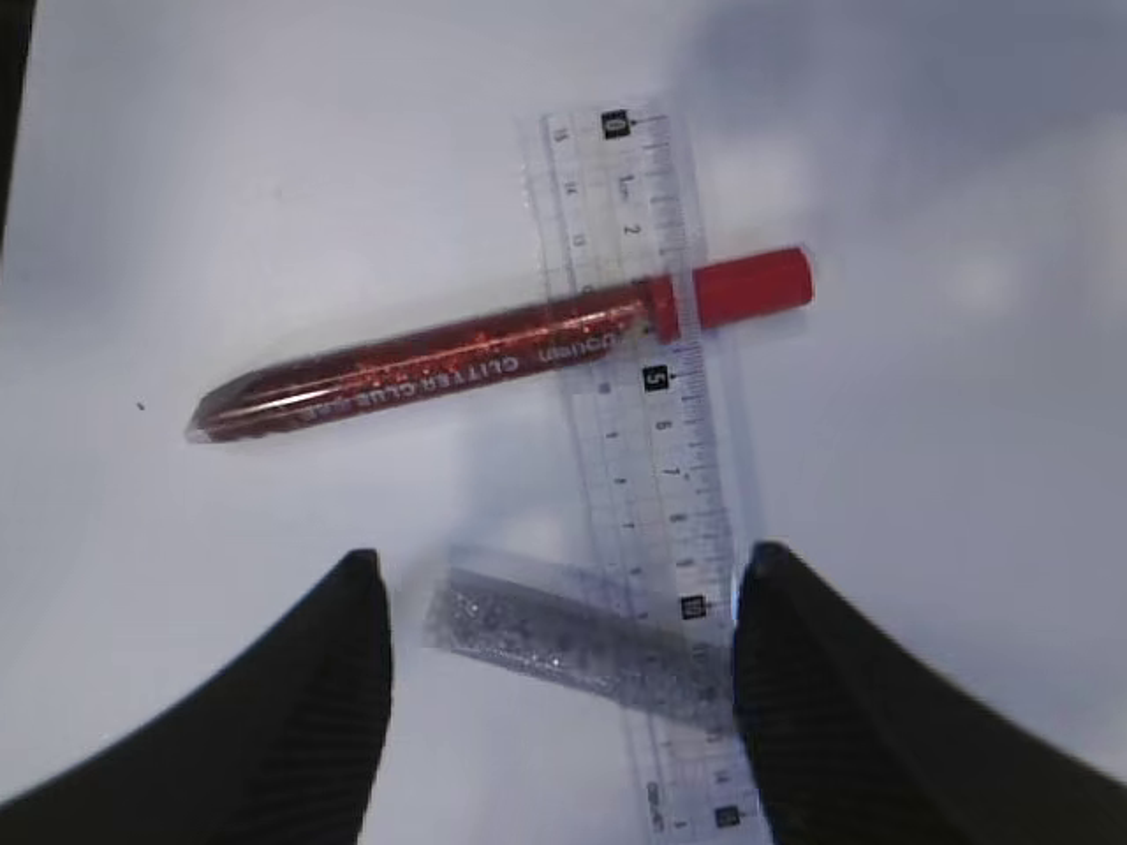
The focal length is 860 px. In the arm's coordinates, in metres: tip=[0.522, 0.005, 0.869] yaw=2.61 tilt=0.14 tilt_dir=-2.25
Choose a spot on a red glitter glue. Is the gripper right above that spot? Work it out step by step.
Red glitter glue: at (500, 347)
Going straight down, the gripper lands at: (545, 405)
Gap right in the picture ≈ -0.010 m
Gap up in the picture ≈ 0.016 m
Picture right, in the arm's axes = (cos(yaw), sin(yaw)) = (cos(2.61), sin(2.61)) = (-0.862, 0.507)
Picture up, in the arm's axes = (-sin(yaw), cos(yaw)) = (-0.507, -0.862)
Move = gap right × picture right + gap up × picture up = -0.010 × (-0.862, 0.507) + 0.016 × (-0.507, -0.862) = (0.001, -0.019) m
New position = tip + move = (0.522, 0.005) + (0.001, -0.019) = (0.523, -0.014) m
Length of the move = √(0.001² + (-0.019)²) = 0.019 m
Lined up (within 0.02 m)? 0.019 < 0.02, so yes
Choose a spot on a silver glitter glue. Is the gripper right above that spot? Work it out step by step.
Silver glitter glue: at (573, 643)
Going straight down, the gripper lands at: (545, 405)
Gap right in the picture ≈ 0.005 m
Gap up in the picture ≈ -0.050 m
Picture right, in the arm's axes = (cos(yaw), sin(yaw)) = (cos(2.61), sin(2.61)) = (-0.862, 0.507)
Picture up, in the arm's axes = (-sin(yaw), cos(yaw)) = (-0.507, -0.862)
Move = gap right × picture right + gap up × picture up = 0.005 × (-0.862, 0.507) + (-0.050) × (-0.507, -0.862) = (0.021, 0.046) m
New position = tip + move = (0.522, 0.005) + (0.021, 0.046) = (0.543, 0.051) m
Length of the move = √(0.021² + 0.046²) = 0.051 m
Lined up (within 0.02 m)? 0.051 ≥ 0.02, so no
